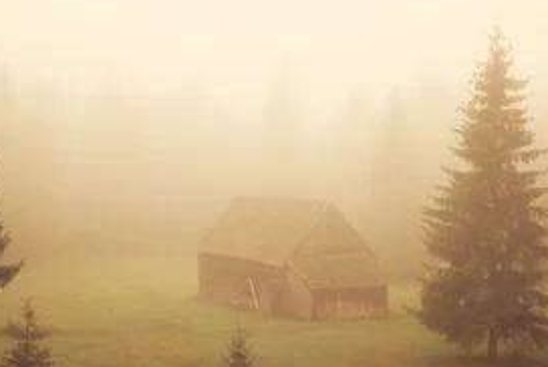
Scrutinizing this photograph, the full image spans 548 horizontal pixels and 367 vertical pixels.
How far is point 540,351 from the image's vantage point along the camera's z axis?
130 feet

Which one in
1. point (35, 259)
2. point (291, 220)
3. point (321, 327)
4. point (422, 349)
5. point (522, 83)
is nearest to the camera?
point (522, 83)

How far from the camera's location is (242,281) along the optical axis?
186 feet

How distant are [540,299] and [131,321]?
24.0 metres

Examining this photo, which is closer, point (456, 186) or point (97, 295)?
point (456, 186)

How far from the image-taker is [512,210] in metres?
34.2

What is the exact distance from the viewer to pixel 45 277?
6937 centimetres

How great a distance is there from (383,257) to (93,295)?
3020 cm

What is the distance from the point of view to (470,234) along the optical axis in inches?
1361

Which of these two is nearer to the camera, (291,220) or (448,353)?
(448,353)

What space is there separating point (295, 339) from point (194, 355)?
7293mm

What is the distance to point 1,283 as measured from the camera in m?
21.8

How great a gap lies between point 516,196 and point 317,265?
20282mm

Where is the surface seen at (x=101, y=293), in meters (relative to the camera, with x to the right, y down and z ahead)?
(-12.84, 8.10, 59.43)

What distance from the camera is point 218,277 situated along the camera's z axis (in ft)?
192

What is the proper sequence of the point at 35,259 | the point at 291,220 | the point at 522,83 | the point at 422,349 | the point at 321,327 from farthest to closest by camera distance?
the point at 35,259 → the point at 291,220 → the point at 321,327 → the point at 422,349 → the point at 522,83

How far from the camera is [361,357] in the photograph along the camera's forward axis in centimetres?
3774

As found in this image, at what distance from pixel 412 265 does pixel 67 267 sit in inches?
1282

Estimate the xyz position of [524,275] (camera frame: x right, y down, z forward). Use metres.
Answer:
(10.35, 3.74, 33.90)

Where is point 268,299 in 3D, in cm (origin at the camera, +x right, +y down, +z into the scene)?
(-39, 761, 5359)

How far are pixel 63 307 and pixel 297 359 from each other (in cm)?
2144

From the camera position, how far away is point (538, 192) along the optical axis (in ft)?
112
